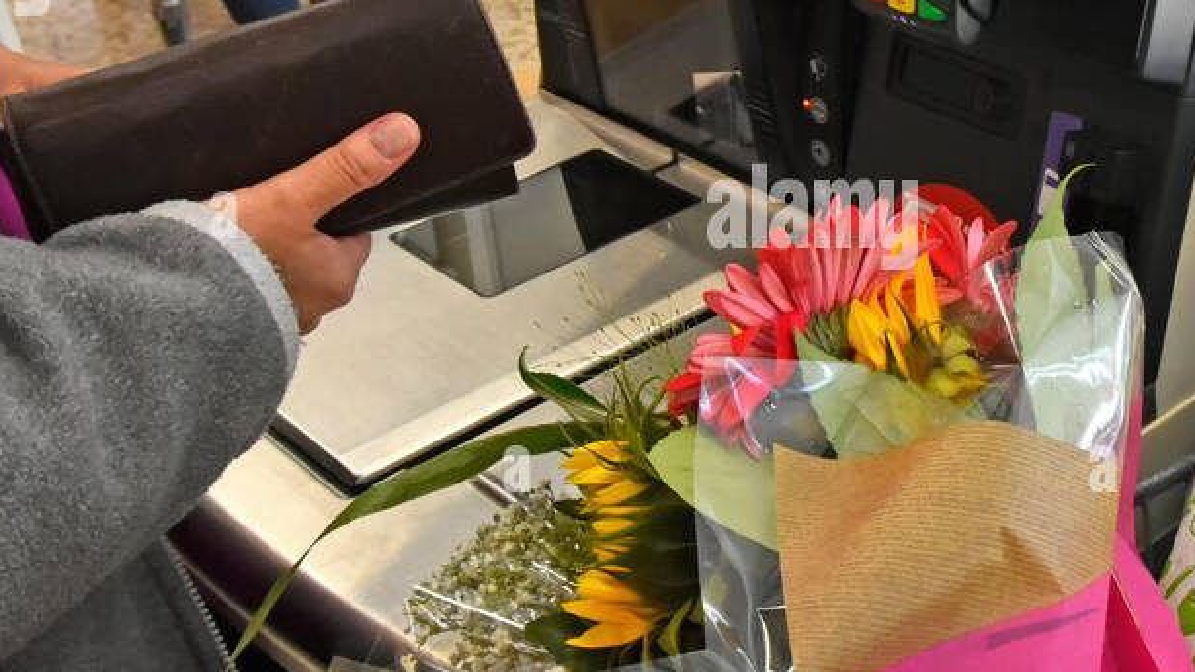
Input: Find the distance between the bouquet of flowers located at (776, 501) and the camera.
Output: around 30.3 in
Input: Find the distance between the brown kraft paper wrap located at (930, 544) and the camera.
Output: around 29.0 in
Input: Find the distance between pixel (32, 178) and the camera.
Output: around 37.5 in
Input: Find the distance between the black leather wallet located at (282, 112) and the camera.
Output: around 38.3 in
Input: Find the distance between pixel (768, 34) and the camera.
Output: around 46.1 in
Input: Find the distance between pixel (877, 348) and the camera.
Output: around 31.7 in
